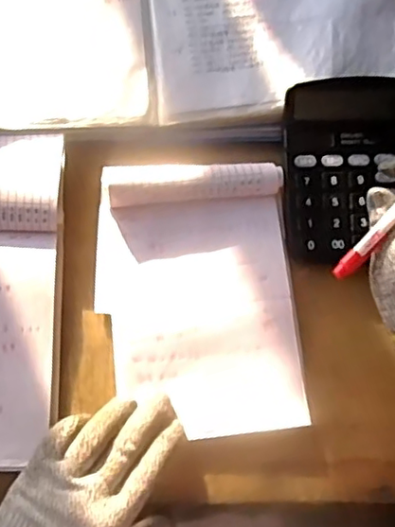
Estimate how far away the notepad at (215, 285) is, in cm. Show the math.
Endpoints: (203, 165), (203, 439)
Physical span ≈ 21.1 cm
Apparent span = 439 − 165 = 274 px
Focal length ≈ 590 px
Depth = focal length × physical span ÷ apparent span = 590 × 21.1 ÷ 274 = 45.4 cm
